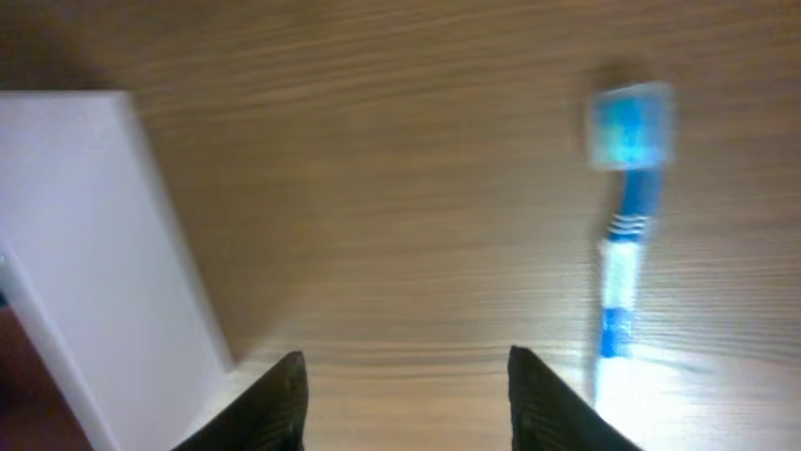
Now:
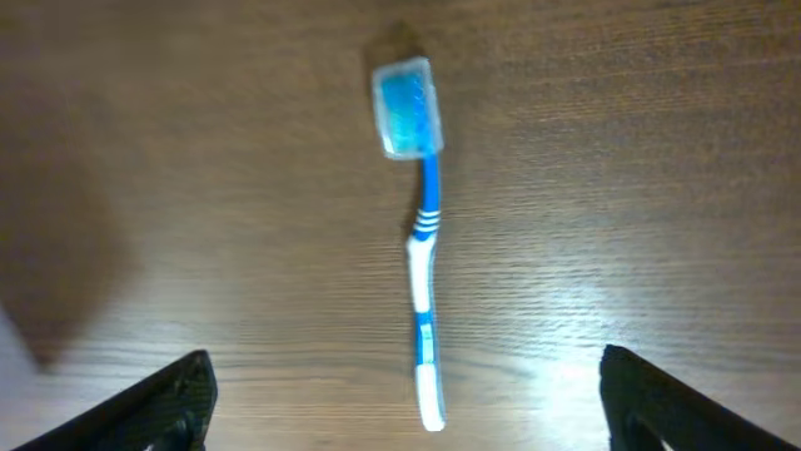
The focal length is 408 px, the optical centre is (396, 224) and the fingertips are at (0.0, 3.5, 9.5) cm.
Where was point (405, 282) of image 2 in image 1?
[593, 282]
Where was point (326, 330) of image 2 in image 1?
[509, 327]
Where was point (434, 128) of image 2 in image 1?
[663, 143]
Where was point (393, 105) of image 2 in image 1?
[615, 124]
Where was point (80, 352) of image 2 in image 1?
[270, 350]
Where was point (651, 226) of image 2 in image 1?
out of view
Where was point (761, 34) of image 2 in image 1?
out of view
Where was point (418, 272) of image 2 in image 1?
[613, 272]
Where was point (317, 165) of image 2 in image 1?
[521, 177]
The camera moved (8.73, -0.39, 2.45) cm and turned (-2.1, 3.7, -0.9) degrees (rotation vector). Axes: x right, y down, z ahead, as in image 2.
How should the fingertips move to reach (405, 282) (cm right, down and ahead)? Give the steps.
Match in image 1: (593, 282)
Lens distortion: small
Without the rotation = (593, 282) rotated by (2.1, -3.7, 0.9) degrees = (560, 268)
Disparity in x = 560 - 405 = 155 px
Pixels from centre = 560 - 396 = 164 px
Depth = (focal length * move right - pixels from centre * move ahead) / disparity = (408 * 8.73 - 164 * 2.45) / 155 = (3561.84 - 401.8) / 155 = 3160.04 / 155 = 20.4 cm
Right of the camera = (x - centre x) * depth / focal length = (405 - 396) * 20.4 / 408 = 0.5 cm
Down from the camera = (y - centre y) * depth / focal length = (282 - 224) * 20.4 / 408 = 2.9 cm
Offset = (right, down, depth) - fingertips = (0.5, 2.9, 20.4) - (0.0, 3.5, 9.5) = (0.5, -0.6, 10.9) cm
Between the fingers? no
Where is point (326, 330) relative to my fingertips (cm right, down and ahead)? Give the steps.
Match in image 1: (509, 327)
Lens distortion: small
Without the rotation = (509, 327) rotated by (2.1, -3.7, 0.9) degrees = (479, 311)
Disparity in x = 479 - 326 = 153 px
Pixels from centre = 479 - 396 = 83 px
Depth = (focal length * move right - pixels from centre * move ahead) / disparity = (408 * 8.73 - 83 * 2.45) / 153 = (3561.84 - 203.35) / 153 = 3358.49 / 153 = 22.0 cm
Right of the camera = (x - centre x) * depth / focal length = (326 - 396) * 22.0 / 408 = -3.8 cm
Down from the camera = (y - centre y) * depth / focal length = (330 - 224) * 22.0 / 408 = 5.7 cm
Offset = (right, down, depth) - fingertips = (-3.8, 5.7, 22.0) - (0.0, 3.5, 9.5) = (-3.8, 2.2, 12.5) cm
Between the fingers? no
